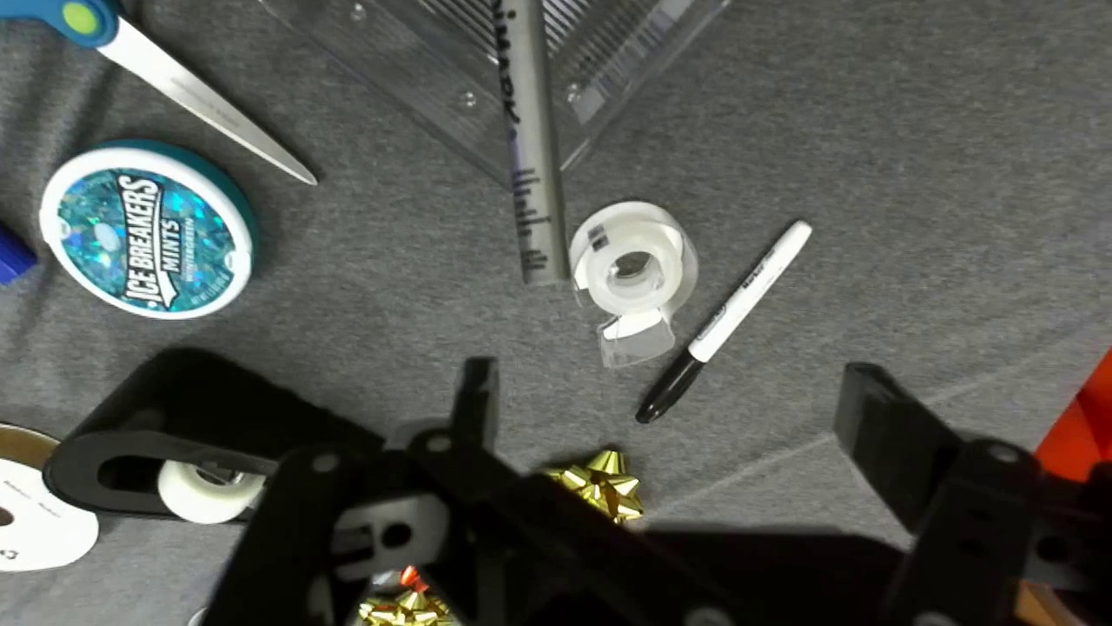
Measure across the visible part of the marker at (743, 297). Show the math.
True span: about 13.7 cm
Edges: (641, 422), (805, 222)
Span in the image = sqrt((805 - 641)^2 + (422 - 222)^2) = 259 px
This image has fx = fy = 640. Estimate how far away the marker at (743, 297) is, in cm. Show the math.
Depth = focal length * true span / span in the image = 640 * 13.7 / 259 = 33.9 cm
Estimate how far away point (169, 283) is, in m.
0.267
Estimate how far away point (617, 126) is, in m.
0.271
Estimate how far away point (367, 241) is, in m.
0.287
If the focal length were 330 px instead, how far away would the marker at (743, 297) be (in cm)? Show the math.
Depth = focal length * true span / span in the image = 330 * 13.7 / 259 = 17.5 cm
